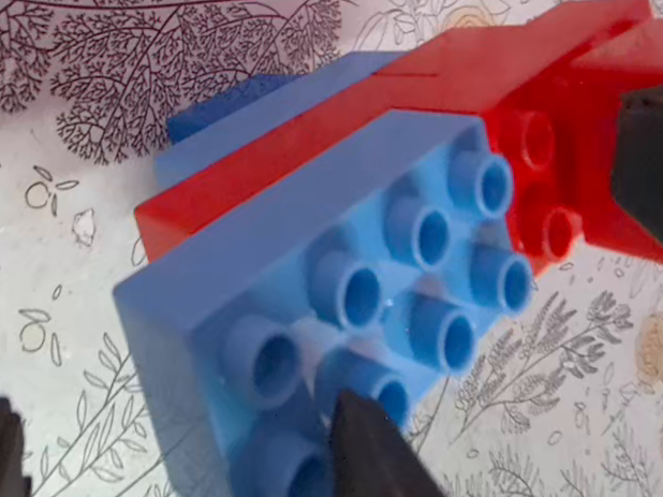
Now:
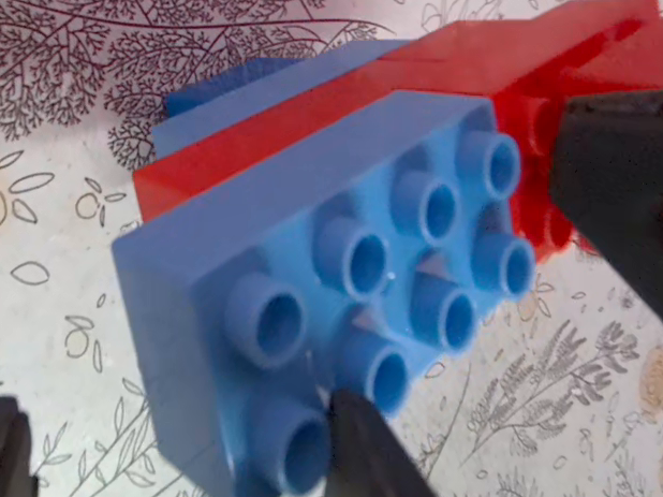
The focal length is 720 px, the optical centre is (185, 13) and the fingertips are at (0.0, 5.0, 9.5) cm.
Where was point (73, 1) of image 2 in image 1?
out of view
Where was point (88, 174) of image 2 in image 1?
[37, 162]
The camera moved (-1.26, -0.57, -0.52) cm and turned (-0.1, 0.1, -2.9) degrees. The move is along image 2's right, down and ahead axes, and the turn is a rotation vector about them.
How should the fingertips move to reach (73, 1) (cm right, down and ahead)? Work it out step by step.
Match in image 1: out of view, so can't triangulate
Depth by eye ≈ 16.6 cm
Right of the camera = (x − centre x) × depth ÷ focal length = (73 − 185) × 16.6 ÷ 720 = -2.6 cm
Down from the camera = (y − centre y) × depth ÷ focal length = (1 − 13) × 16.6 ÷ 720 = -0.3 cm
Offset = (right, down, depth) − fingertips = (-2.6, -0.3, 16.6) − (0.0, 5.0, 9.5) = (-2.6, -5.3, 7.1) cm
Would the fingertips close on that exact spot? no
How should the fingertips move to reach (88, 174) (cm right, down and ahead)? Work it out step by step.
Match in image 1: (37, 162)
Lens distortion: small
With the camera's turn undone = (37, 162) rotated by (0.1, -0.1, 2.9) degrees = (28, 153)
Disparity in x = 28 − 88 = -60 px
Pixels from centre = 28 − 185 = -157 px
Depth = (focal length × move right − pixels from centre × move ahead) ÷ disparity = (720 × (-1.26) − (-157) × (-0.52)) ÷ (-60) = (-907.2 − 81.64) ÷ (-60) = -988.84 ÷ (-60) = 16.5 cm
Right of the camera ≈ -2.2 cm
Down from the camera ≈ 3.4 cm
Offset = (right, down, depth) − fingertips = (-2.2, 3.4, 16.5) − (0.0, 5.0, 9.5) = (-2.2, -1.6, 7.0) cm
Would the fingertips close on that exact spot? no
